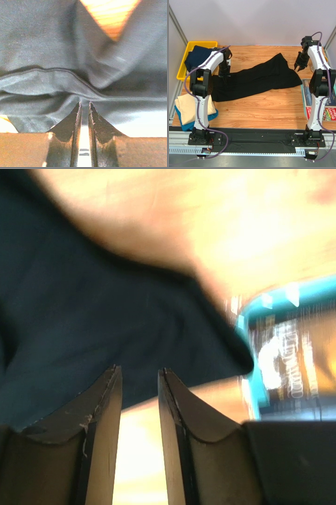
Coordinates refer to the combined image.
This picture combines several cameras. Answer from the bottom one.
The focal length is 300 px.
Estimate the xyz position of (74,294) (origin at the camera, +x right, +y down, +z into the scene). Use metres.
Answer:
(-0.066, -0.030, 0.208)

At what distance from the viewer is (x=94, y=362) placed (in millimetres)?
241

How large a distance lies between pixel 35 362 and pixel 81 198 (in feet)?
0.468

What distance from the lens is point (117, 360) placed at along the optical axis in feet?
0.778

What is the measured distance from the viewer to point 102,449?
0.277 feet

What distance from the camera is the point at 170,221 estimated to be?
175 millimetres

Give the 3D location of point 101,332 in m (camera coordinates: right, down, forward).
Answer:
(-0.050, -0.004, 0.224)

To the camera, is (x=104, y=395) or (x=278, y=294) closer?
(x=104, y=395)

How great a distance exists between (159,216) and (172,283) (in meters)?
0.044

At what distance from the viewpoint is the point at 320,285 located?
0.196 meters

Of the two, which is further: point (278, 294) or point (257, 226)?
point (278, 294)

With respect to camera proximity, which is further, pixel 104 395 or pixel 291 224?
pixel 291 224

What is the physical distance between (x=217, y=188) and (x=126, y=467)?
0.326m

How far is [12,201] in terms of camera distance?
171 millimetres

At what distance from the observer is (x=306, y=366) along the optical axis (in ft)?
0.708

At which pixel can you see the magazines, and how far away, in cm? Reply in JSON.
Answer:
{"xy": [335, 337], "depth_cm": 19.9}

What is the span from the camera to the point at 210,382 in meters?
0.240

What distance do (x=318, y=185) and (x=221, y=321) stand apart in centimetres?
9.5
